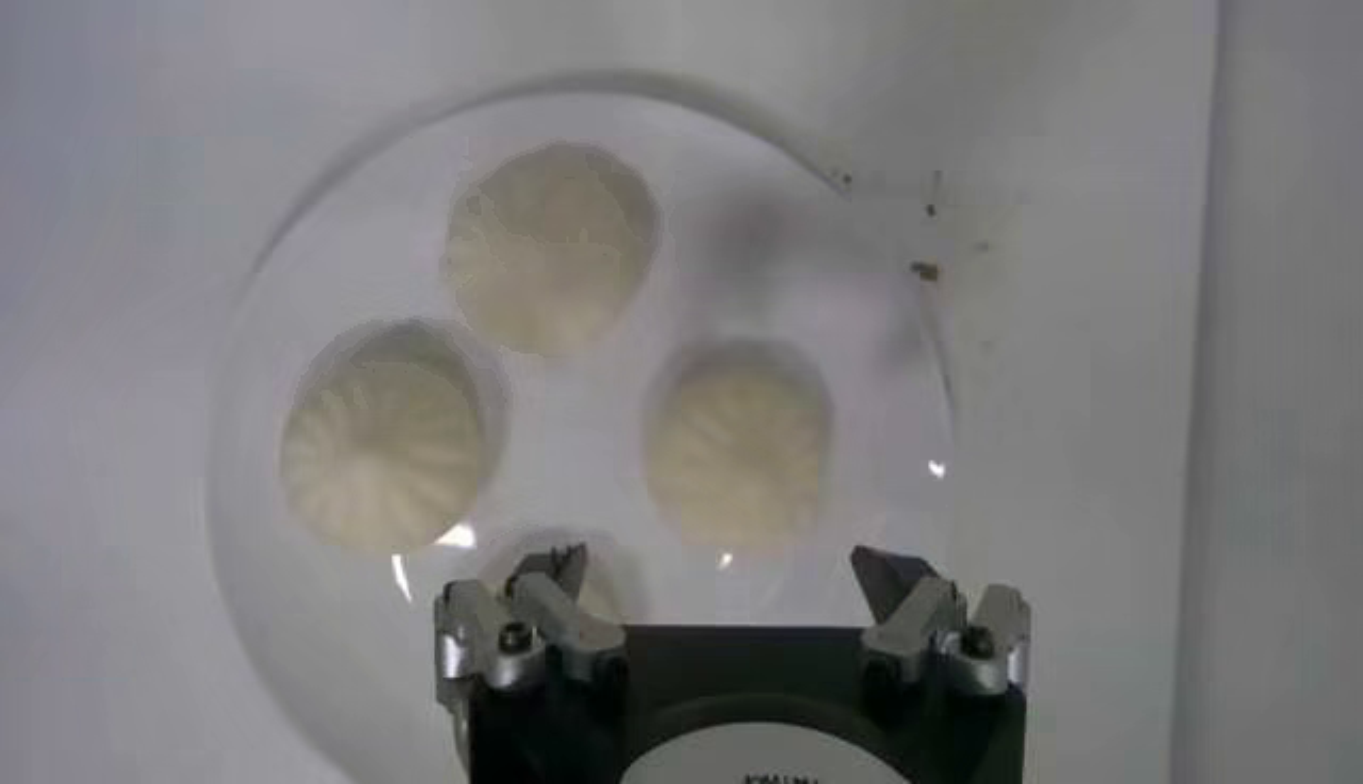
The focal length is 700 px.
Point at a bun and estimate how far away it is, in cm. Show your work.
Pixel: (550, 246)
Edge pixels: (462, 309), (644, 188)
Size in the image = sqrt((644 - 462)**2 + (309 - 188)**2) = 219 px
Real size ~ 9.4 cm
Depth = focal length * real size / size in the image = 700 * 9.4 / 219 = 30.0 cm
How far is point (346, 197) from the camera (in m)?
0.277
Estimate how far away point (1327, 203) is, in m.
0.360
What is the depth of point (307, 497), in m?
0.283
